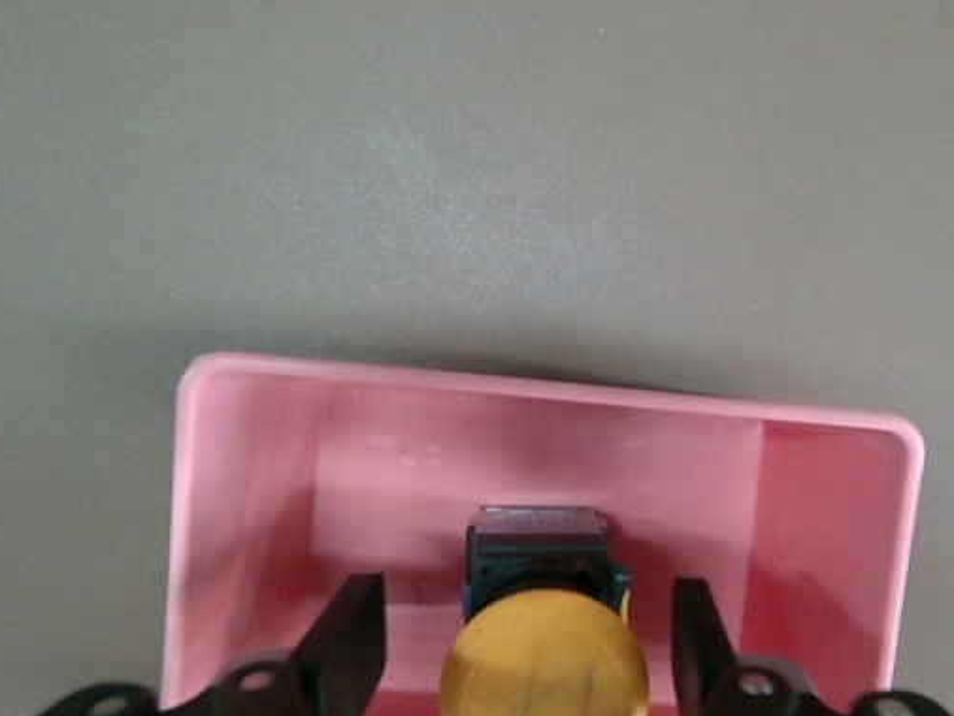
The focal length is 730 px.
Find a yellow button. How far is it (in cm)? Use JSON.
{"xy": [545, 673], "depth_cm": 13.0}
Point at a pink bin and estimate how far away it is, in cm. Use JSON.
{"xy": [323, 471], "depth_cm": 20.2}
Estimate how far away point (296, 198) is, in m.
0.20
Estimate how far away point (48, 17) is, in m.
0.19
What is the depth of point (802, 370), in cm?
21.5
